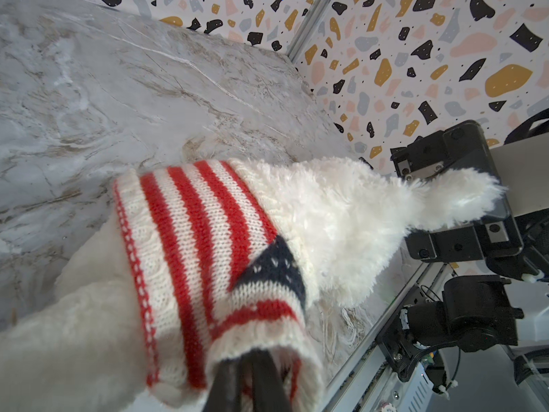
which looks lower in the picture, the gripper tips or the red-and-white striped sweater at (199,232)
the gripper tips

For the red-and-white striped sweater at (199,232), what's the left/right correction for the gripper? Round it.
left: 2 centimeters

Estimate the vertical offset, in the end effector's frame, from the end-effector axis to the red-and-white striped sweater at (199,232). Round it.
up: 4 centimeters

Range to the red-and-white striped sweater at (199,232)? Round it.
10 centimeters

